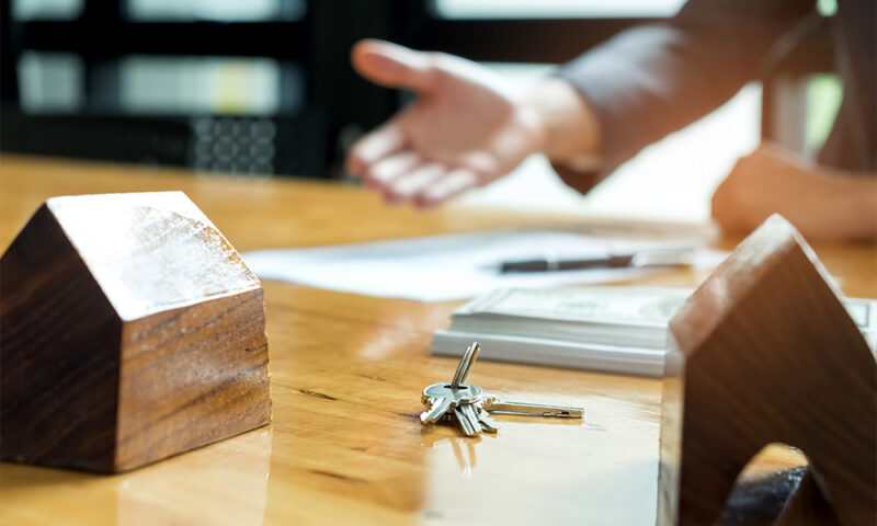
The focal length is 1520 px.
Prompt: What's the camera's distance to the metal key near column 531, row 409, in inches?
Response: 28.4

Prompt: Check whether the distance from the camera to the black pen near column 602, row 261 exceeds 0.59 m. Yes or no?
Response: Yes.

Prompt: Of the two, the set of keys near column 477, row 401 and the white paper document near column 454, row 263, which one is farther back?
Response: white paper document

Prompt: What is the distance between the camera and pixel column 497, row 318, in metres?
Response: 0.814

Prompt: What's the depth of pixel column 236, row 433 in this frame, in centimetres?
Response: 69.1

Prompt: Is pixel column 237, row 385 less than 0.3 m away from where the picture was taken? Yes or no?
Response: No.

